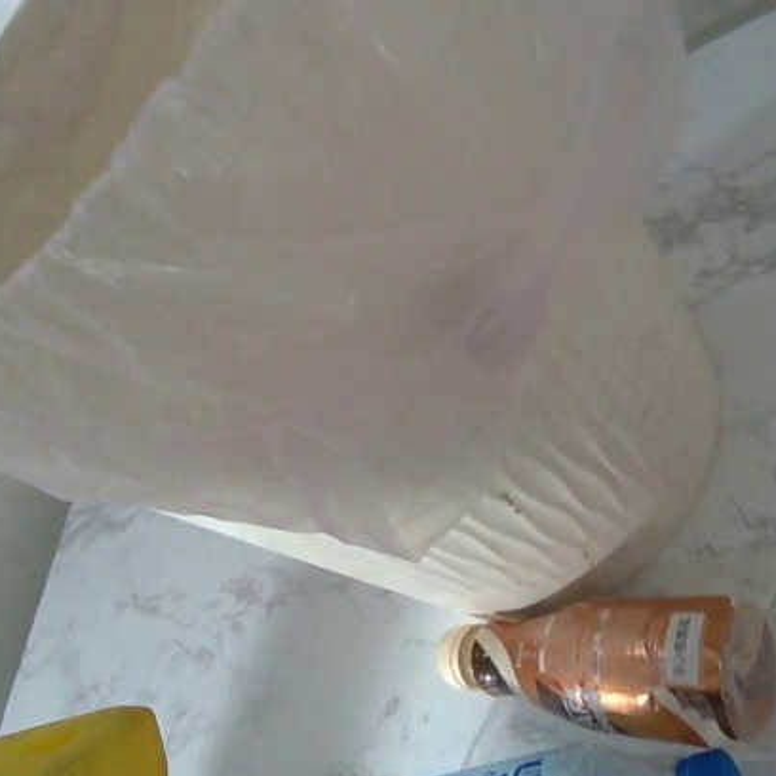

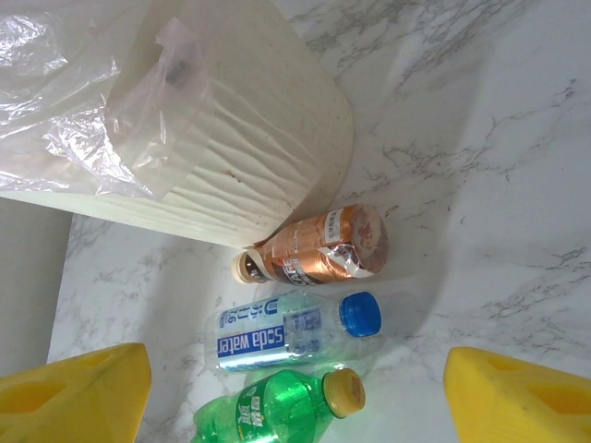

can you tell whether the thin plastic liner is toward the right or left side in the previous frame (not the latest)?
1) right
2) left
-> 2) left
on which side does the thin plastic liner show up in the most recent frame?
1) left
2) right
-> 1) left
